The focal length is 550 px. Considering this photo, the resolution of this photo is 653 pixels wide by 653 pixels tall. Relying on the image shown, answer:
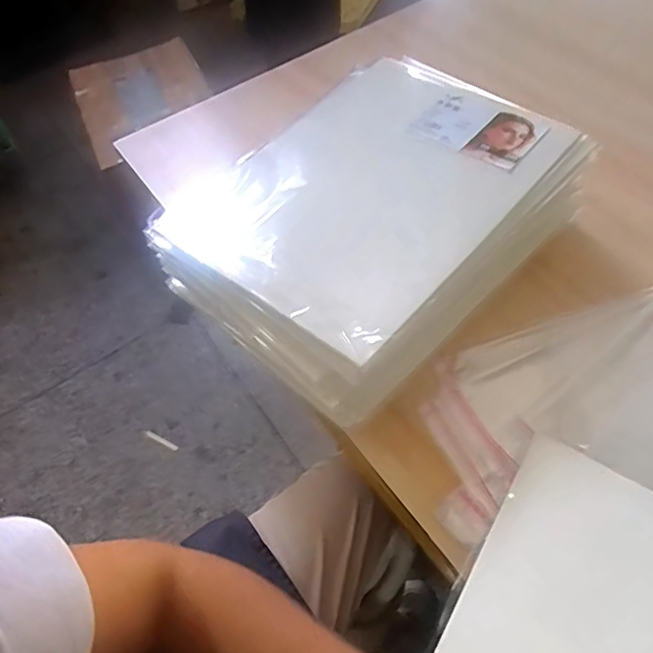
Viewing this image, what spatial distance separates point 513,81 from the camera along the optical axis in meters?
1.105

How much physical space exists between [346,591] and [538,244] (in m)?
0.415

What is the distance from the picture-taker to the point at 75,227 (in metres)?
1.809

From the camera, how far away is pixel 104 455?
139.7 cm

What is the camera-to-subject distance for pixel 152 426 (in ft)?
4.789

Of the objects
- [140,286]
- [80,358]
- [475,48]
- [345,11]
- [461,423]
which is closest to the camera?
[461,423]

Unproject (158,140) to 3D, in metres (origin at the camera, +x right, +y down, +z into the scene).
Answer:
(-0.248, -0.275, 0.811)

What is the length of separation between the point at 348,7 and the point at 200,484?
5.726 feet

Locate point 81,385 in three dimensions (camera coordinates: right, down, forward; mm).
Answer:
(-679, 164, 1521)

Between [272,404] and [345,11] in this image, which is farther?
[345,11]

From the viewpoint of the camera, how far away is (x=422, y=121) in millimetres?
582

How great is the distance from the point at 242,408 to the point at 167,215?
99.0 centimetres

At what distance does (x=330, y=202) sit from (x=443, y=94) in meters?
0.193

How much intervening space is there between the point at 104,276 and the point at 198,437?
648mm

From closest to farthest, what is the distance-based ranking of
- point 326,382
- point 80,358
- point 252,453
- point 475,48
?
point 326,382
point 475,48
point 252,453
point 80,358

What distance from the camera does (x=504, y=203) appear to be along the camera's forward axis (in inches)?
20.42

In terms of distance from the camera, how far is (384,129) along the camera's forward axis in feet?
1.884

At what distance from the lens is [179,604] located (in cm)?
34.8

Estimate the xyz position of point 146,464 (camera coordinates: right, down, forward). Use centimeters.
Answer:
(-45.9, 35.2, 139.5)

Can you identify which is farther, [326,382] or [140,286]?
[140,286]

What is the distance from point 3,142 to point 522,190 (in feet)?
5.968

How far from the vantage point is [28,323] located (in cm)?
161.1

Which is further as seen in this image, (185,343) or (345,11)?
(345,11)
